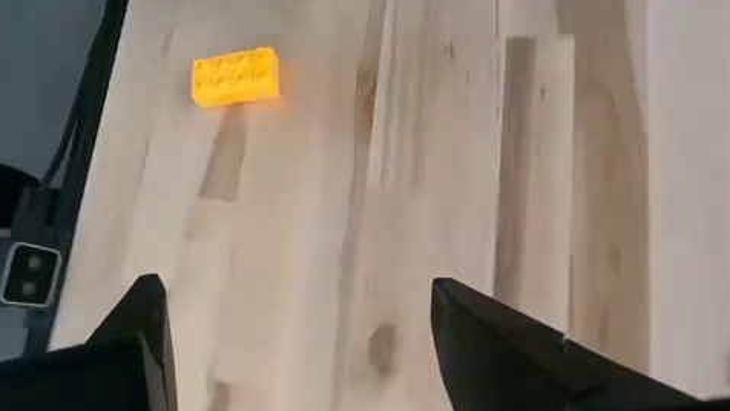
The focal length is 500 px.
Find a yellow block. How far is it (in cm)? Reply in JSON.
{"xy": [235, 78], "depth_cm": 36.6}
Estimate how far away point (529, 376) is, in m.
0.069
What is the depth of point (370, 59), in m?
0.369
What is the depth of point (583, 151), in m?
0.319
